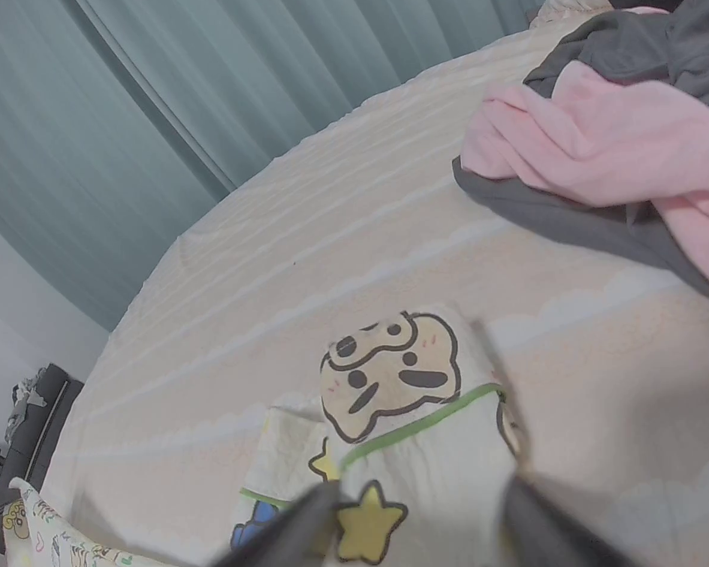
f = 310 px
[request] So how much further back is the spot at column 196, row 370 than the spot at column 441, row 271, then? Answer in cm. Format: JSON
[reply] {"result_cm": 10.2}
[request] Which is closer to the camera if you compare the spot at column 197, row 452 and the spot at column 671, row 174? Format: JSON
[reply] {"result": "spot at column 671, row 174"}
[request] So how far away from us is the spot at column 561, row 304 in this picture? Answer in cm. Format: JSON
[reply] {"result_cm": 10.5}
